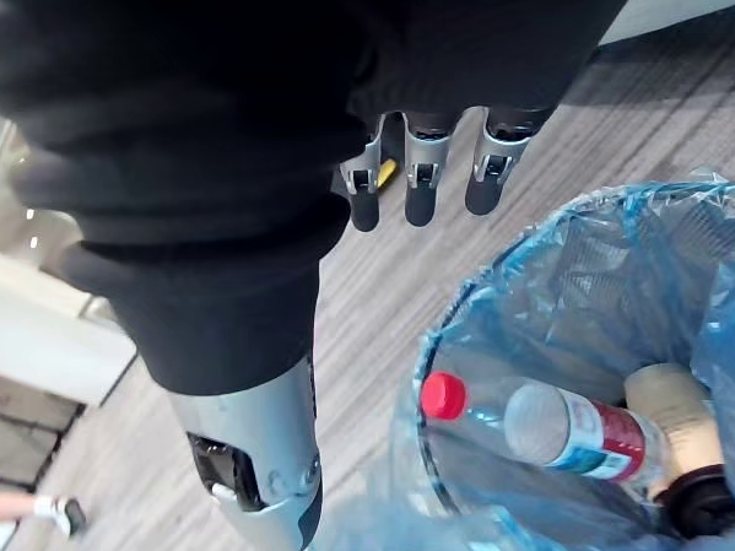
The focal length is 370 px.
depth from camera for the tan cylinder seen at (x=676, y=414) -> 31.3 centimetres from the camera.
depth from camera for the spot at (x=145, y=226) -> 4.8 centimetres from the camera.
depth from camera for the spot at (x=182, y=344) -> 5.8 centimetres from the camera.
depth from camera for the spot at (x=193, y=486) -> 94.0 centimetres from the camera.
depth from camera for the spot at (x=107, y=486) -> 138.8 centimetres from the camera.
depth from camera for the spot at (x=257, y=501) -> 8.0 centimetres from the camera.
